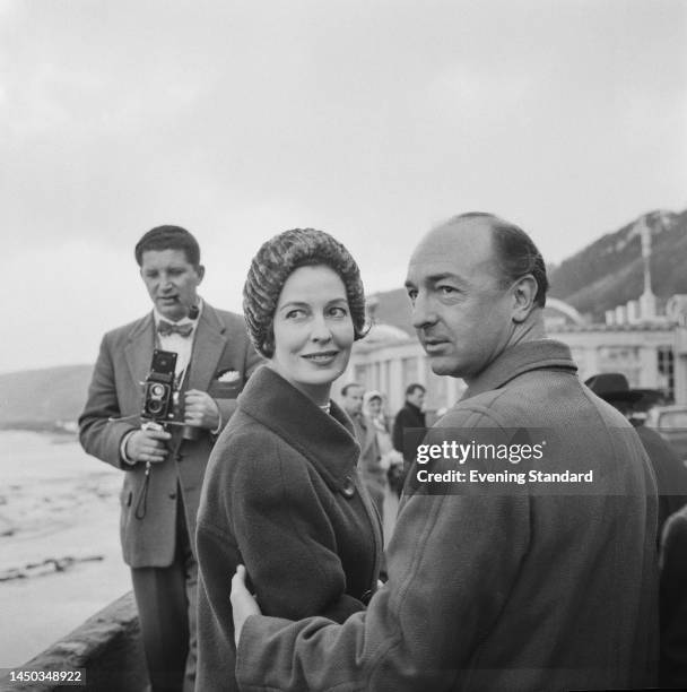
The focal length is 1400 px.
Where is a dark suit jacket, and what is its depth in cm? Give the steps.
Location: (127, 405)
Endpoints: (129, 563), (206, 303)
Apparent span = √((206 - 129)² + (563 - 303)²) = 271 px
Physical span ≈ 75.6 cm
Depth = focal length · physical span / apparent span = 1400 · 75.6 / 271 = 390.6 cm
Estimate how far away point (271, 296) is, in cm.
291.5
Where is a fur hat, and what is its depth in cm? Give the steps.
Location: (284, 267)
Endpoints: (243, 308), (348, 252)
Apparent span = √((348 - 243)² + (308 - 252)²) = 119 px
Physical span ≈ 24.7 cm
Depth = focal length · physical span / apparent span = 1400 · 24.7 / 119 = 290.6 cm
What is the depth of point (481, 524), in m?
2.409
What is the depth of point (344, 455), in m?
2.892
